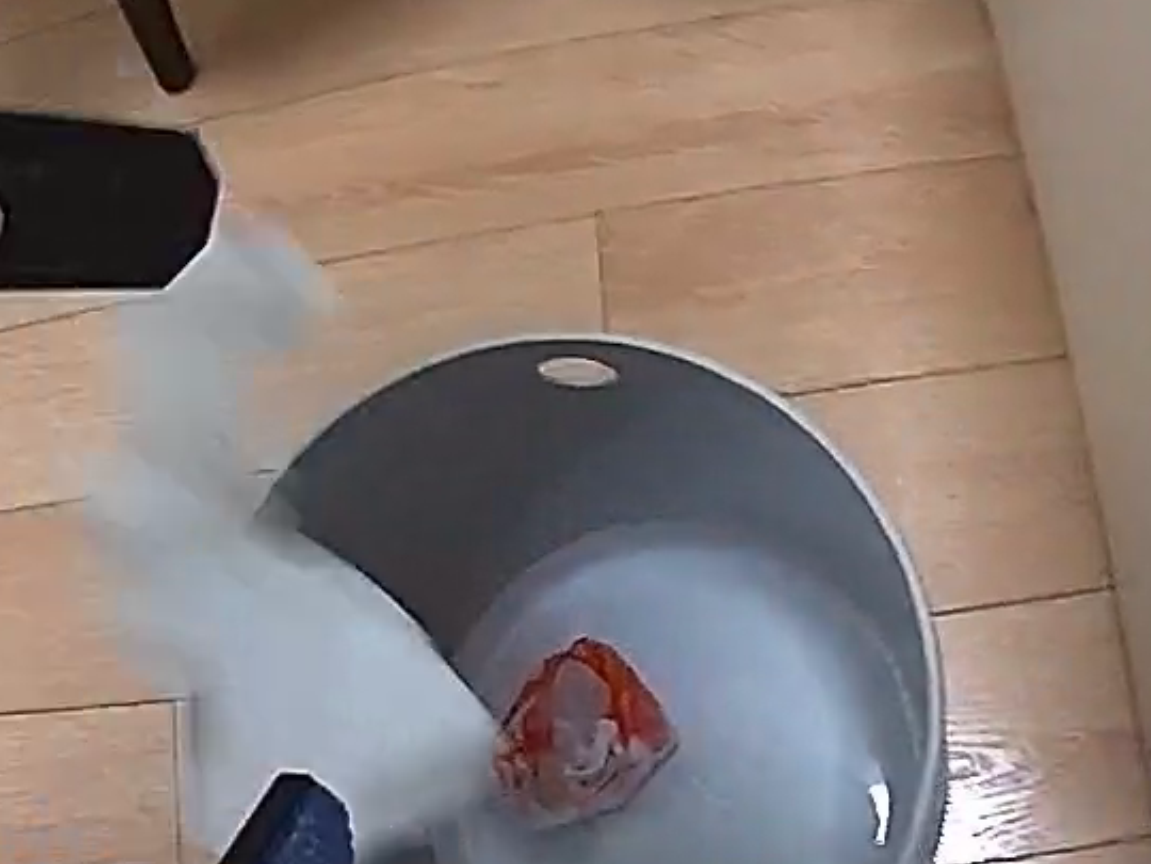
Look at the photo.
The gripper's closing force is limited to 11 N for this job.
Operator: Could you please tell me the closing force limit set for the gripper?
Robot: The gripper's closing force limit is 11 N.
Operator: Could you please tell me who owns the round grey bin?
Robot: Sorry, the photo can't tell.
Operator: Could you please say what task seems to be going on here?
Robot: It seems that a piece of litter is being dropped into, or picked out of, a bin.
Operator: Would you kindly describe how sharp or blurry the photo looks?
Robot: The photo looks rather soft, with a noticeable blur around the pale area on the left.
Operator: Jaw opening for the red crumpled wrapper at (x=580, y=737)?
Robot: about 8.4 centimeters
